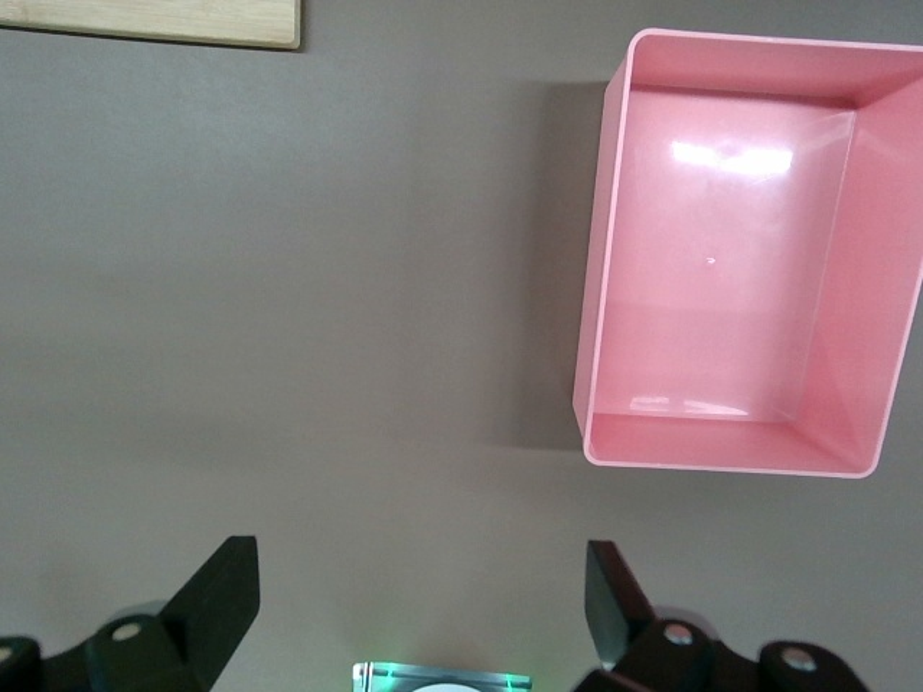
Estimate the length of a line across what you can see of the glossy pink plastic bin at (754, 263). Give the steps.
Real size ≈ 32.2 cm
Opposite edges: (739, 470), (767, 39)
Size in the image = √((767 - 739)² + (470 - 39)²) = 432 px
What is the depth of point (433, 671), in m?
0.61
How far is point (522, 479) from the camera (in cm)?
56.2
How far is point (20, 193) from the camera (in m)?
0.50
